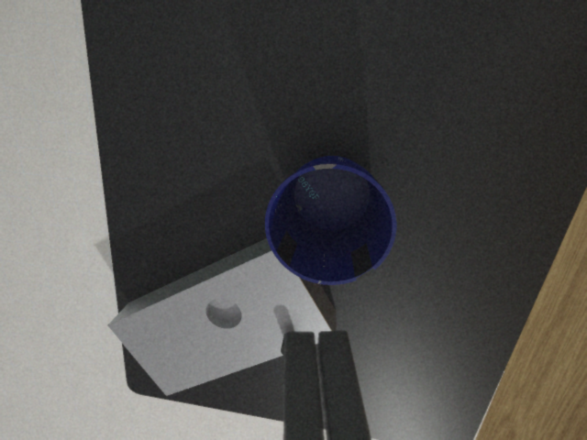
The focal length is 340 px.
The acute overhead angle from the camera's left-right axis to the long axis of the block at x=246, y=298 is 29 degrees.
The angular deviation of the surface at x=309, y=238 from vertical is 9 degrees.
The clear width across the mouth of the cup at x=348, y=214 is 2.8 inches.
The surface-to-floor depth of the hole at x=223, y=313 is 0.3 inches.
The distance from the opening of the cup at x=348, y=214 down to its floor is 2.5 inches.
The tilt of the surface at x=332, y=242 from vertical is 9 degrees.
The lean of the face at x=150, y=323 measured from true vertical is 90 degrees.
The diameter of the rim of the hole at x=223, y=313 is 1.2 inches.
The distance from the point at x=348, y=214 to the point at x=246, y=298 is 4.1 inches.
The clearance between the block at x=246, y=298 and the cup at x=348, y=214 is 0.4 inches.
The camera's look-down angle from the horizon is 67 degrees.
